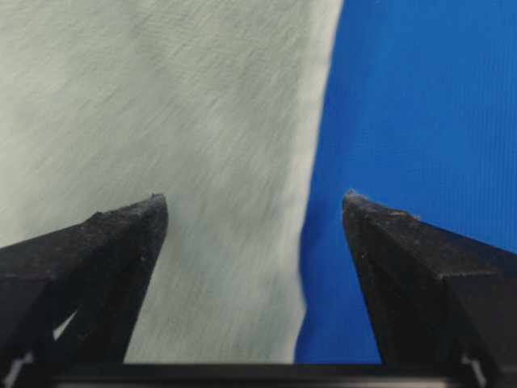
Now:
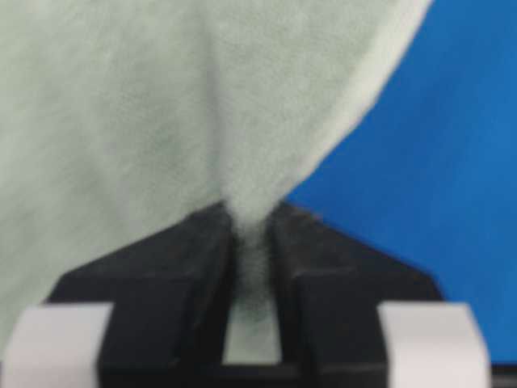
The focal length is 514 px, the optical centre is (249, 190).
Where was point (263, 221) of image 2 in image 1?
moved
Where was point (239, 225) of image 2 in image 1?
moved
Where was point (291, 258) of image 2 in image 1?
on the gripper
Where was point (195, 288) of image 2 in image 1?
on the gripper
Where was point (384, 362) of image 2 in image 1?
on the gripper
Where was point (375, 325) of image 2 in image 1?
on the gripper
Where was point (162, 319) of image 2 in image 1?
on the gripper
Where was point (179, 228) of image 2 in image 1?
on the gripper
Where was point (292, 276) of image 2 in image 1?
on the gripper
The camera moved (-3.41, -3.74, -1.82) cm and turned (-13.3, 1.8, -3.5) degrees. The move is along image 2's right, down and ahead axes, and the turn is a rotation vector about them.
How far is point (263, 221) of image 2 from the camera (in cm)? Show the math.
Match in image 1: it moved, so can't triangulate
Depth ≈ 13.7 cm
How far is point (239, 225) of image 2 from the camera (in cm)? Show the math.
Match in image 1: it moved, so can't triangulate
Depth ≈ 13.8 cm
